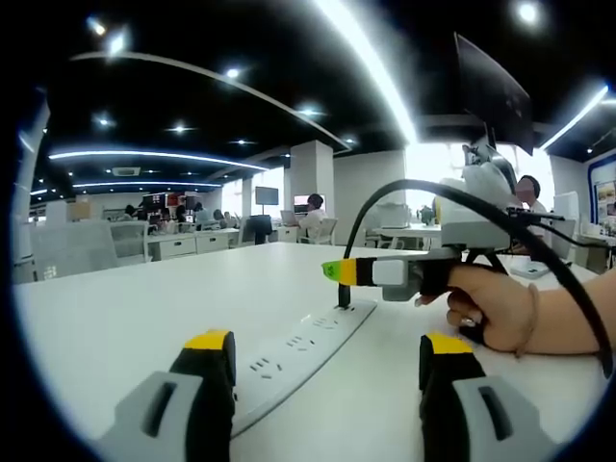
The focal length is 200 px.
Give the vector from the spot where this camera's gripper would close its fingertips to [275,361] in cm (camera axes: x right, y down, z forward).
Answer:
(-3.5, 4.7, 1.0)

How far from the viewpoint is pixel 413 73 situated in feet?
6.37

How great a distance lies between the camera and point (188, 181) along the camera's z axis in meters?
5.30

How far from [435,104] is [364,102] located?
4.218 feet

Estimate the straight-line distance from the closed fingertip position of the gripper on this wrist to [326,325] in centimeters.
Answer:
8.0

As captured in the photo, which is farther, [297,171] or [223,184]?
[223,184]

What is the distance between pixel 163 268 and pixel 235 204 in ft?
19.87

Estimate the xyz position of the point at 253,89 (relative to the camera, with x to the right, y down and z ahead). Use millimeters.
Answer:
(-940, -1991, 2080)

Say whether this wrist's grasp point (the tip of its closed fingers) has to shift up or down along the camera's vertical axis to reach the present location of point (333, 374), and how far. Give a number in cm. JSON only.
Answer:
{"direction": "down", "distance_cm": 4.9}

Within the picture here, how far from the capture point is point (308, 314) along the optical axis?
224 millimetres

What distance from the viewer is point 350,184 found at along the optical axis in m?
5.34

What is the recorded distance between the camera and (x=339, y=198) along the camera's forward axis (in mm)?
5559

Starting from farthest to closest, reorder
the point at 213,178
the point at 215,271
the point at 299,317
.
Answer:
the point at 213,178, the point at 215,271, the point at 299,317

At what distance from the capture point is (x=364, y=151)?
16.449 feet

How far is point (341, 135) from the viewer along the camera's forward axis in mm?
4177

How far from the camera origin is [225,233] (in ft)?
6.79

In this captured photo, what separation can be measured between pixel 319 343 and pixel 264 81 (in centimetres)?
318.8

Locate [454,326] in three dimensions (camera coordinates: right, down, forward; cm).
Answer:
(13.6, 9.3, 16.3)

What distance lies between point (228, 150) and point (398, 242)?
15.341ft

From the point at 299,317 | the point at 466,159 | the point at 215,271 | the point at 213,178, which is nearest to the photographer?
the point at 299,317

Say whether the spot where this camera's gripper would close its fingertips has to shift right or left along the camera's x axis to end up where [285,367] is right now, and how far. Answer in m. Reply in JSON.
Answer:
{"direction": "left", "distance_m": 0.026}

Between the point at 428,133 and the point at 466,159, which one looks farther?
the point at 428,133

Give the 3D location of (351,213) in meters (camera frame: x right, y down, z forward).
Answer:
(0.753, -0.635, 5.357)

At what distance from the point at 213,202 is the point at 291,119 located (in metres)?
4.07

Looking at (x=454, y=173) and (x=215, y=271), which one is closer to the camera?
(x=215, y=271)

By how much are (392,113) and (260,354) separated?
13.473 ft

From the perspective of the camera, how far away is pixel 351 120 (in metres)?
3.55
